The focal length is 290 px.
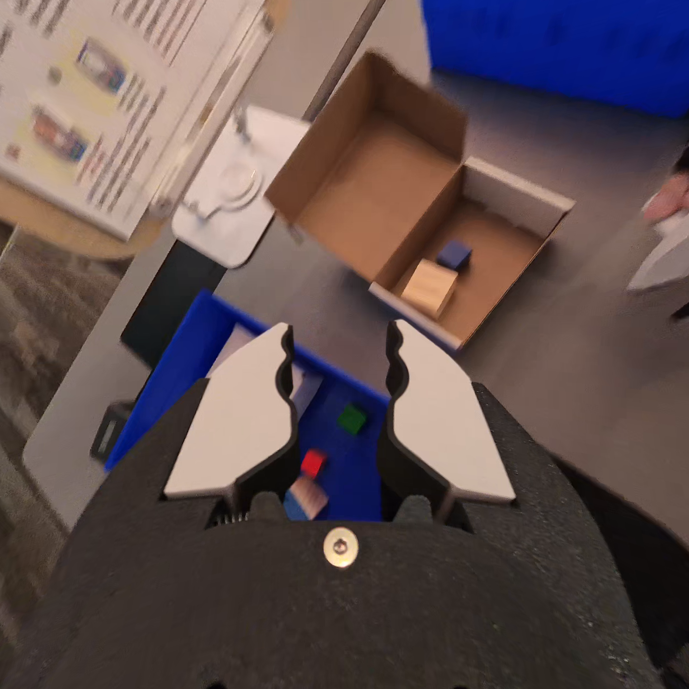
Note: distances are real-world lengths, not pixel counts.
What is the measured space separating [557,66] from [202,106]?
1.135 ft

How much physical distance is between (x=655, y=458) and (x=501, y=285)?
196mm

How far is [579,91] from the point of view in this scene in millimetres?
297

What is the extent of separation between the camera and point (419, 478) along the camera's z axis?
0.217 feet

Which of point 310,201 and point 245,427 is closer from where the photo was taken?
point 245,427

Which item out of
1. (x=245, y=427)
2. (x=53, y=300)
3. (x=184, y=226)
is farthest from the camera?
(x=53, y=300)

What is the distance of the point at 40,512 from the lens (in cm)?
148.7

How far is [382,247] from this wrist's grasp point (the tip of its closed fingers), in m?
0.173

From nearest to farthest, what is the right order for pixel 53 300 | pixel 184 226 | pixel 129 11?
pixel 129 11 → pixel 184 226 → pixel 53 300

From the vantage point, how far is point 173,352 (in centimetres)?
29.4

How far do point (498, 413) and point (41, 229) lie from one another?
1.143 feet

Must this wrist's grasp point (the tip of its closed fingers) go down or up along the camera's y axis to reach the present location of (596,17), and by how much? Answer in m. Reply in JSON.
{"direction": "up", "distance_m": 0.261}

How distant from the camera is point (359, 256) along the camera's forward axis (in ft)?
0.950

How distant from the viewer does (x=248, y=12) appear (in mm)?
258

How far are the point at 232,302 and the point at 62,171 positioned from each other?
0.201 m

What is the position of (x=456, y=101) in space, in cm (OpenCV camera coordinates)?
(13.4, -29.1, 34.6)

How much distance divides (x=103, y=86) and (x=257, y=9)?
153 millimetres

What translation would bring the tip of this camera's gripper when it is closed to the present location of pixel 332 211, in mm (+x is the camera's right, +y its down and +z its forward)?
(-11, -126, 148)

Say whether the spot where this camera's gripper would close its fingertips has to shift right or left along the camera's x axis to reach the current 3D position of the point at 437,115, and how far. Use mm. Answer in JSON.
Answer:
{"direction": "right", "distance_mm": 83}

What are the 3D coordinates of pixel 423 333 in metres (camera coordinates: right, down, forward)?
(0.085, -0.012, 0.311)

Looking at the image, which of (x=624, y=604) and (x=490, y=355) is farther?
(x=490, y=355)

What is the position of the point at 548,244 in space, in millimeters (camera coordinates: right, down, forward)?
(207, -101, 294)

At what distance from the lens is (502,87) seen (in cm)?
33.1

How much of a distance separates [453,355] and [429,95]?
0.234 metres

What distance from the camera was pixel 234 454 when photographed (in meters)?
0.069

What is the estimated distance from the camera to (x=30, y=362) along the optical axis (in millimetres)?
1677
